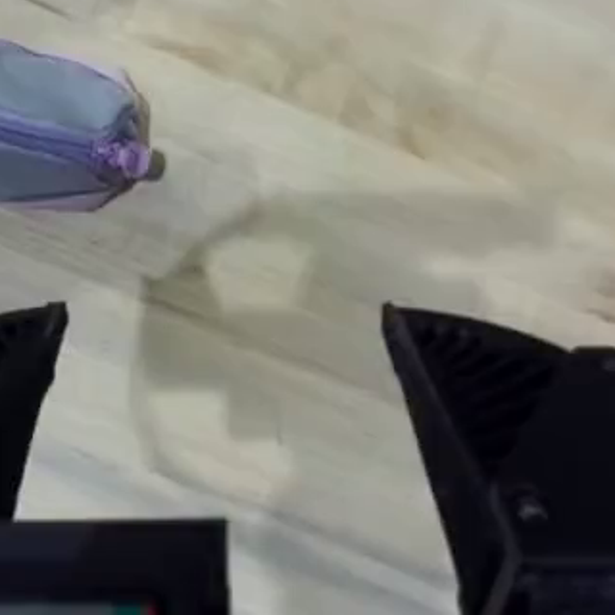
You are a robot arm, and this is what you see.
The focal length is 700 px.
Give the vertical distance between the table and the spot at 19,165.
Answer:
2.9 inches
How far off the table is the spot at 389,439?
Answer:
0.0 inches
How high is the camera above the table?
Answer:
15.9 inches
